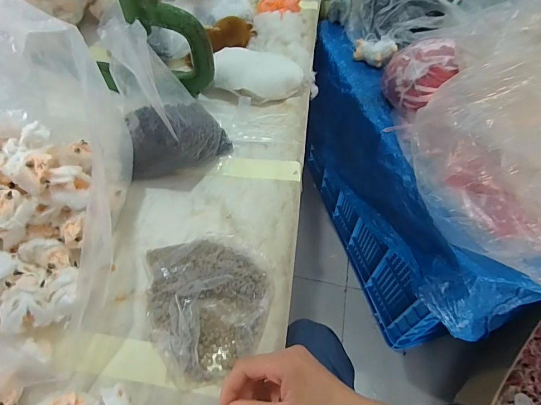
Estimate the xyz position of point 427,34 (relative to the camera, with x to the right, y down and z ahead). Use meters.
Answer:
(0.470, -0.502, 1.027)

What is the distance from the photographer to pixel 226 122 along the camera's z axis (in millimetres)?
623

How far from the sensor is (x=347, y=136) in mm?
1038

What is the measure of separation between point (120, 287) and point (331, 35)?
1018mm

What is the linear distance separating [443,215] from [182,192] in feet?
1.707

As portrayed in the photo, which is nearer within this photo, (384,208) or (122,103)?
(122,103)

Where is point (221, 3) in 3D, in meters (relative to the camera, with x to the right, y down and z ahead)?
(-0.108, -0.440, 0.757)

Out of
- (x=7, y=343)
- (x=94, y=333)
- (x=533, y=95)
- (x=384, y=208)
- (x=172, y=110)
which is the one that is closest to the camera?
(x=7, y=343)

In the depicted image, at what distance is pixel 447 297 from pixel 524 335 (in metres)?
0.353

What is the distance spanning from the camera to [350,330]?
1.093m

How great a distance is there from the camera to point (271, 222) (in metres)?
0.514

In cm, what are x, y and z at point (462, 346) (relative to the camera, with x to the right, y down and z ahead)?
(56.7, 42.8, 101.7)

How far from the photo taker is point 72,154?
47.2cm

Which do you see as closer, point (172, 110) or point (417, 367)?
point (172, 110)

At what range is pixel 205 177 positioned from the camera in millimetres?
572

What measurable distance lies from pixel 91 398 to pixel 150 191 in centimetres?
29.5

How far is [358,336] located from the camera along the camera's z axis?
1.083 meters

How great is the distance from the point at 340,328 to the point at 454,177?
0.609 m

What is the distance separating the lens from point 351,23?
1140 mm

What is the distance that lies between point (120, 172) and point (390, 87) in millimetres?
712

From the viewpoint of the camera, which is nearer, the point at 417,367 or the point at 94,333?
the point at 94,333

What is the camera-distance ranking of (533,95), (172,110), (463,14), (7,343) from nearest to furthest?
(7,343) → (172,110) → (533,95) → (463,14)

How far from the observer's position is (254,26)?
2.508ft
